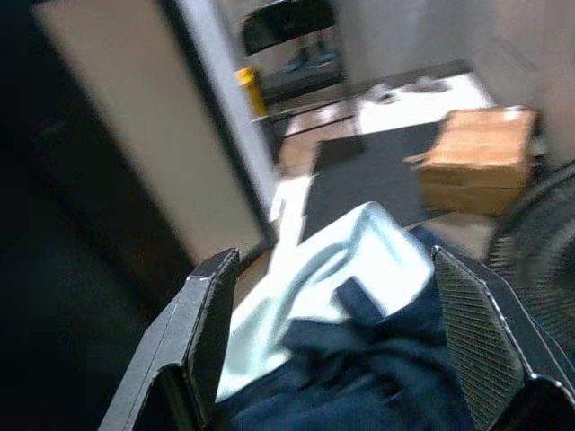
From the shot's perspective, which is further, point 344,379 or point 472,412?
point 344,379

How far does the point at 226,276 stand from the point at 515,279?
0.487m

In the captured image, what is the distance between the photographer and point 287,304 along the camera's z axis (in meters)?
0.326

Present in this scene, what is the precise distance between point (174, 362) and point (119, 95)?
921 millimetres

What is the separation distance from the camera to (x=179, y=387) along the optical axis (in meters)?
0.070

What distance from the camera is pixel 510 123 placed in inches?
45.74

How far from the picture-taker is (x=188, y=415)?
74mm

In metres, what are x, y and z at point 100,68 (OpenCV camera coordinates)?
(-0.429, -0.334, 0.812)

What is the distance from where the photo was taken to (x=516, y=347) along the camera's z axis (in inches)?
2.72

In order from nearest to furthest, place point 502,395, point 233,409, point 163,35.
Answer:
point 502,395 → point 233,409 → point 163,35

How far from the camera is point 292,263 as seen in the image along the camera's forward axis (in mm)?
338

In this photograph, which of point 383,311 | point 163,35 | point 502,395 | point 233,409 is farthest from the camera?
point 163,35

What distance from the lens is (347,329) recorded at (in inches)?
11.58

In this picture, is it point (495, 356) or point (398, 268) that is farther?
point (398, 268)

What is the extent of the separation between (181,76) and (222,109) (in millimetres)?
145

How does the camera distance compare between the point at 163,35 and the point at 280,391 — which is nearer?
the point at 280,391

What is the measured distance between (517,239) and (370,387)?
11.63 inches

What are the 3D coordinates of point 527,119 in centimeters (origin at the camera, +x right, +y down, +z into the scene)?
(73.7, -30.9, 114.4)

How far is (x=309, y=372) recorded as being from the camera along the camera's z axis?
1.012 ft

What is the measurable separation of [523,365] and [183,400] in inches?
2.52

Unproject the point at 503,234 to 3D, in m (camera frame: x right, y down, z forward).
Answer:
(0.266, 0.021, 0.461)

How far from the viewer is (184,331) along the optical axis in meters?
0.074

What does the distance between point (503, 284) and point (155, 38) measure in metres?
0.994
